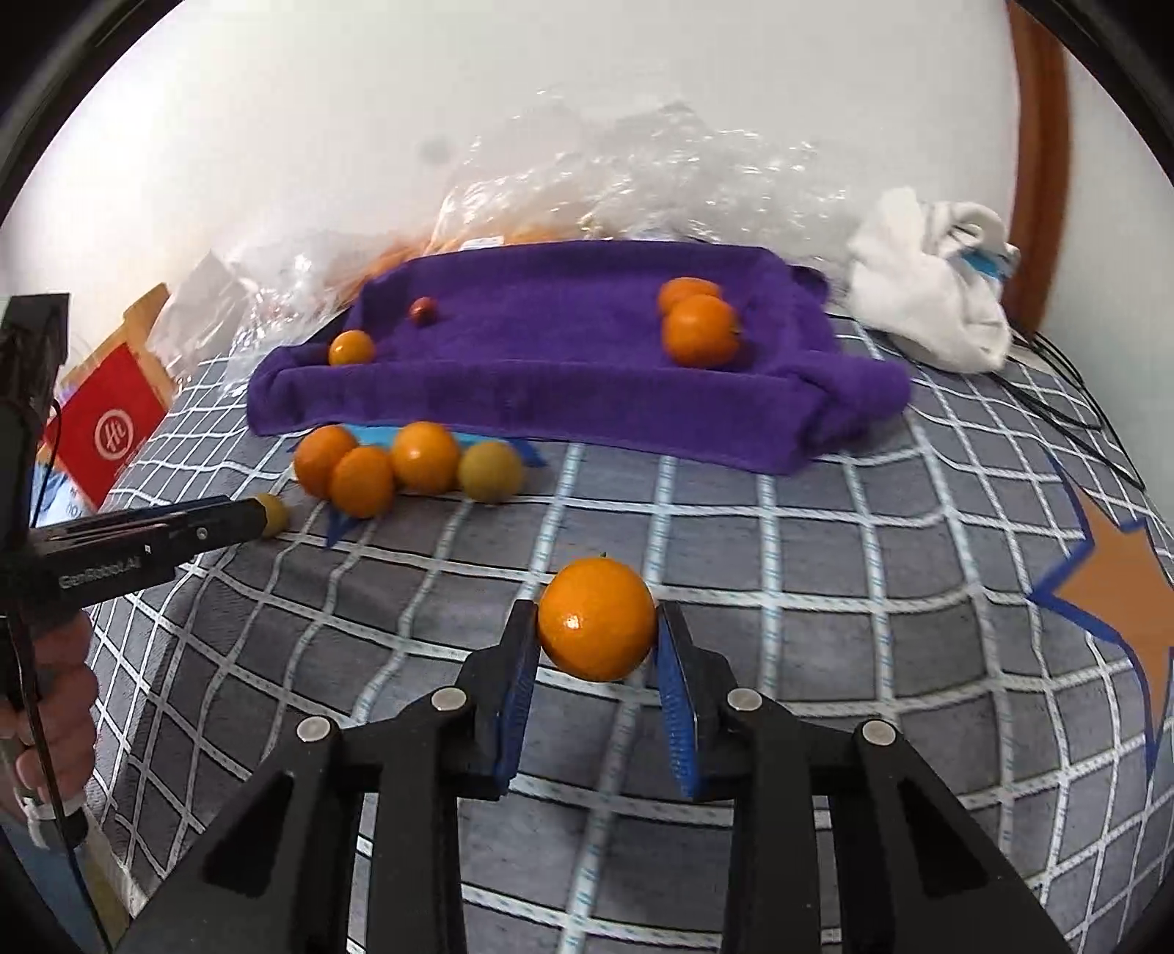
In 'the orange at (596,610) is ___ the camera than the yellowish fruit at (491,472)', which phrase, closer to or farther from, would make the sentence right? closer to
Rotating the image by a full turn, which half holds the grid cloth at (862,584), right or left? right
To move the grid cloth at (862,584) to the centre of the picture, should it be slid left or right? left
